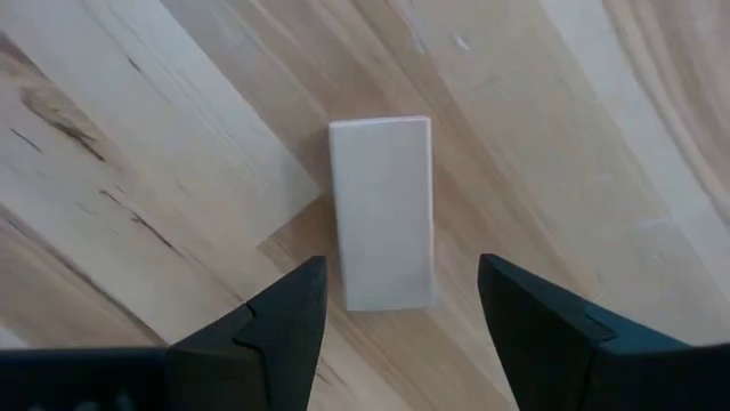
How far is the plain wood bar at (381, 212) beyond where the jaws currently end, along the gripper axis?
0.013 meters

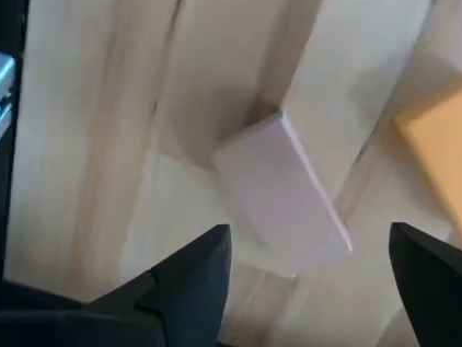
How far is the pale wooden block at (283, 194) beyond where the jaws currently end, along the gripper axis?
0.041 meters

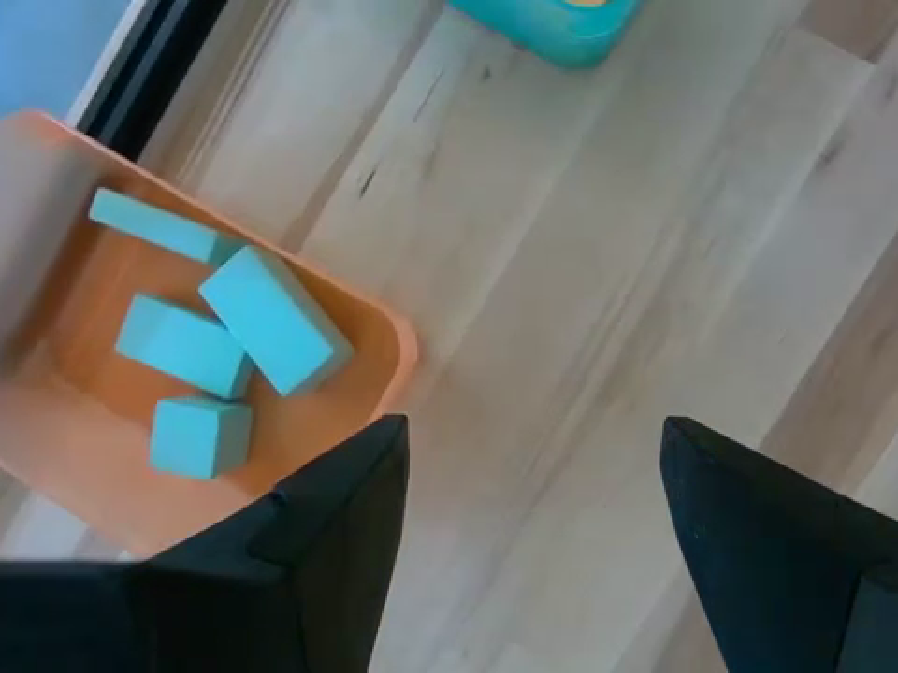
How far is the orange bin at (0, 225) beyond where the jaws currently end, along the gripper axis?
0.153 meters

